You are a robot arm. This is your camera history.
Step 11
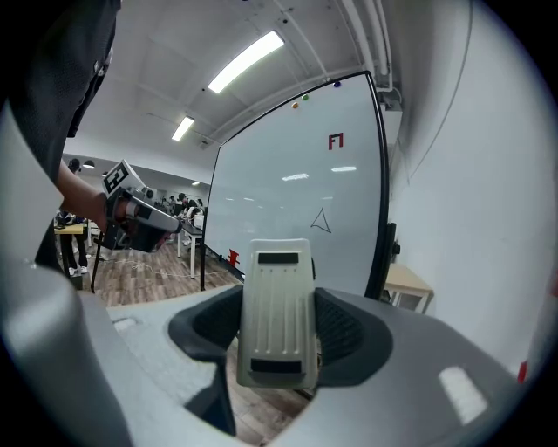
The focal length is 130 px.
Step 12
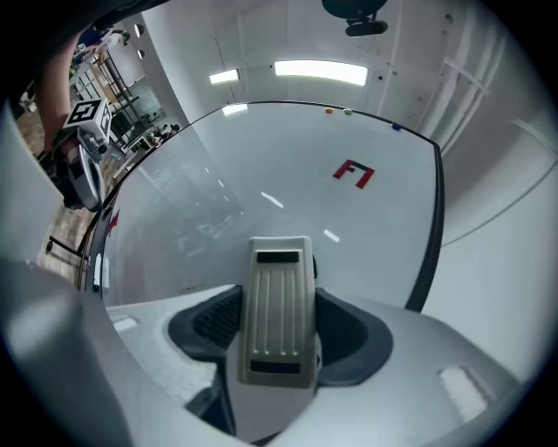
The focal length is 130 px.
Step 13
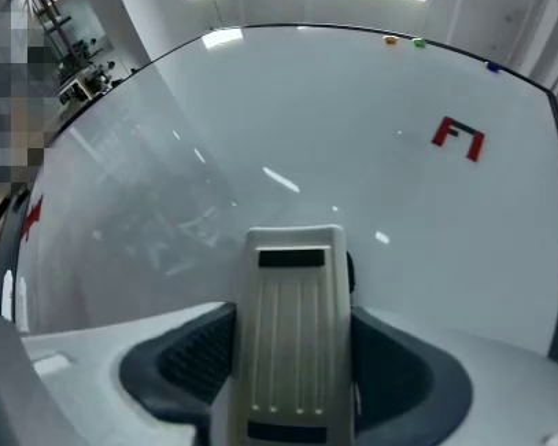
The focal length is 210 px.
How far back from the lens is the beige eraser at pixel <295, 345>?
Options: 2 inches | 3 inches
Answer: 3 inches
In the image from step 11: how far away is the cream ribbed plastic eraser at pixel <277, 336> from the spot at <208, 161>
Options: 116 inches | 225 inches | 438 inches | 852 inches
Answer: 225 inches
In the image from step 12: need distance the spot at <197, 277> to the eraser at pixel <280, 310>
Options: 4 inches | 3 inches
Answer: 4 inches
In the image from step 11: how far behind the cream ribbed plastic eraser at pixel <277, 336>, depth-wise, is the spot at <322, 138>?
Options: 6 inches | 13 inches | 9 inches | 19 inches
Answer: 13 inches
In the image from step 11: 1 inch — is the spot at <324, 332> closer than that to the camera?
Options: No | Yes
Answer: No
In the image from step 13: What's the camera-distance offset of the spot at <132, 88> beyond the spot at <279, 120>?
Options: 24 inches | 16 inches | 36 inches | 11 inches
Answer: 11 inches
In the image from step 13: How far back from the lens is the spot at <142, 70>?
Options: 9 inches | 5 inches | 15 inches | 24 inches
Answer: 24 inches
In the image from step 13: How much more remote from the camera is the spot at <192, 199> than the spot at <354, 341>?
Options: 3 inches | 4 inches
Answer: 4 inches
